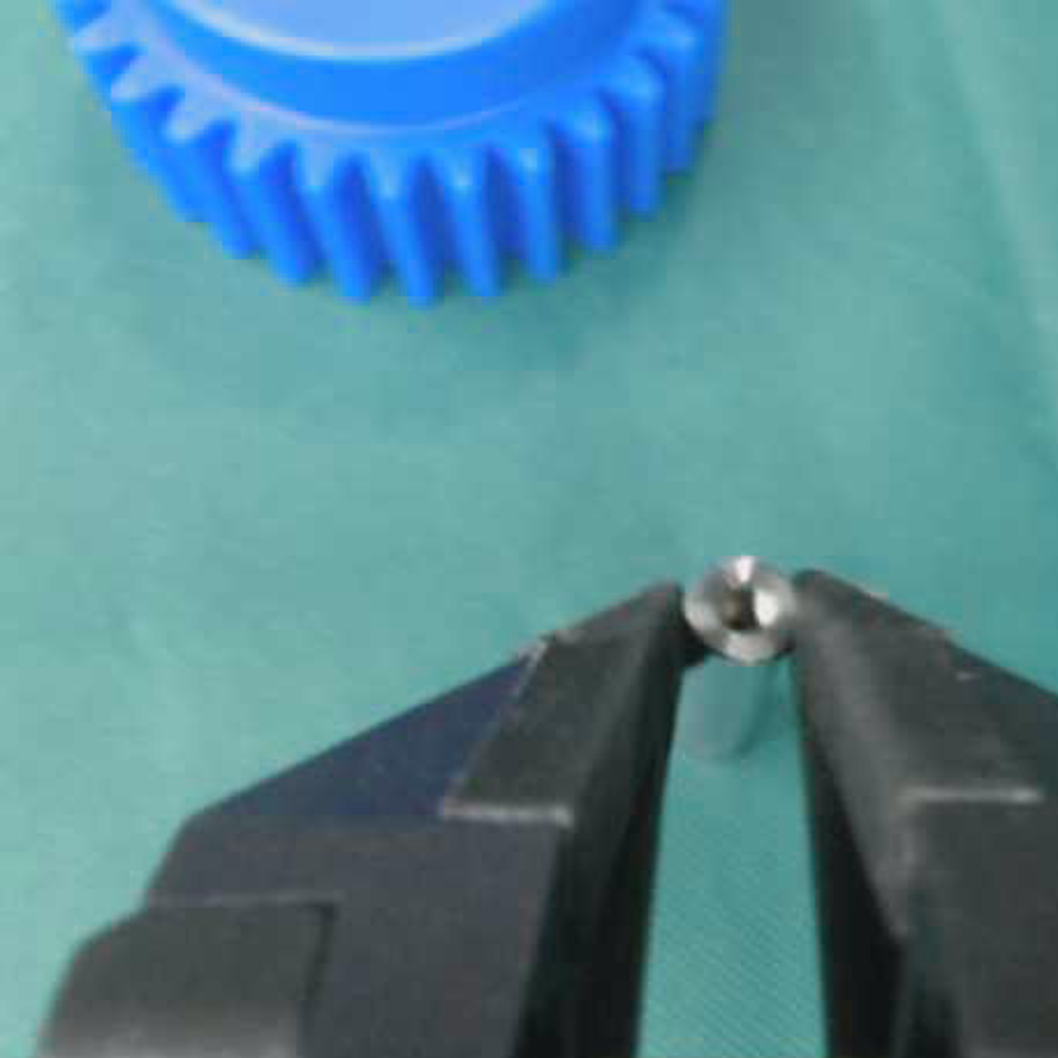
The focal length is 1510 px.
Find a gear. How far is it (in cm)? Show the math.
Location: (420, 140)
Endpoints: (135, 151), (693, 151)
Apparent size = 693 - 135 = 558 px
Real size ≈ 7.4 cm
Depth = focal length * real size / apparent size = 1510 * 7.4 / 558 = 20.0 cm
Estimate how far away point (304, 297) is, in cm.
20.8
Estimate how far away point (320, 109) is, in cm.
18.5
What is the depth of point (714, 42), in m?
0.20
